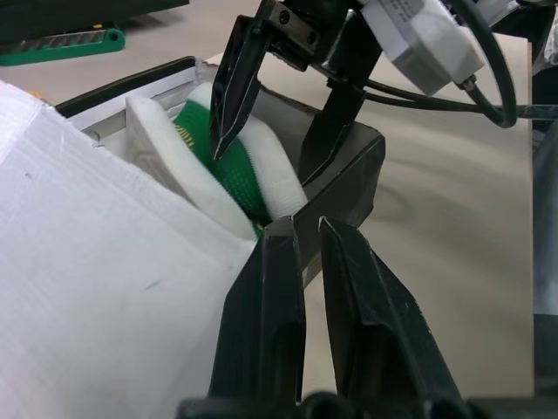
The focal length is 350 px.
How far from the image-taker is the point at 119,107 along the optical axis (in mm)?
226

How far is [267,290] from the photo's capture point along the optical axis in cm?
6.4

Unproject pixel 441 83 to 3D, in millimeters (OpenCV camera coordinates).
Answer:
(68, -53, 142)

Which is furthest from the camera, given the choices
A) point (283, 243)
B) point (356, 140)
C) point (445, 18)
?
point (356, 140)

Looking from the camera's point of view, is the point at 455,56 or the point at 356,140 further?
the point at 356,140

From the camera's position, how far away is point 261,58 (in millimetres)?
175

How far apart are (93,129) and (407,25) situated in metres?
0.19

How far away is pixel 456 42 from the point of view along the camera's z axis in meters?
0.13

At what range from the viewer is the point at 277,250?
0.07 m

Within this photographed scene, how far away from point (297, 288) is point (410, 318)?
21 millimetres

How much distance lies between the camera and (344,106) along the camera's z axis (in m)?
0.21

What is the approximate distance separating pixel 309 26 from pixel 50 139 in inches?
5.59

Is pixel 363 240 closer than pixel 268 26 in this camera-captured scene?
Yes

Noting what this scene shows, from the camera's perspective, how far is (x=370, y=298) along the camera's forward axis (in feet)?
0.21

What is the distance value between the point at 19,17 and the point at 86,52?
0.212 ft

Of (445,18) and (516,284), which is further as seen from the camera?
(516,284)

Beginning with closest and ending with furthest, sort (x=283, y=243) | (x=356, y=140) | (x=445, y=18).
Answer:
(x=283, y=243) → (x=445, y=18) → (x=356, y=140)

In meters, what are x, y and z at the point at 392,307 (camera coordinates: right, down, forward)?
(0.021, 0.018, 0.063)

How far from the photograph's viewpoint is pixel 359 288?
0.214 feet

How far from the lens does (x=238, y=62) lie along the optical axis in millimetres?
173

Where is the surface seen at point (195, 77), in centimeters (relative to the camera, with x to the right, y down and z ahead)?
(-6.3, -10.3, 26.4)

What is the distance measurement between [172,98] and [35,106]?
9.3 centimetres

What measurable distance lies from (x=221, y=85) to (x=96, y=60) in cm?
29.4
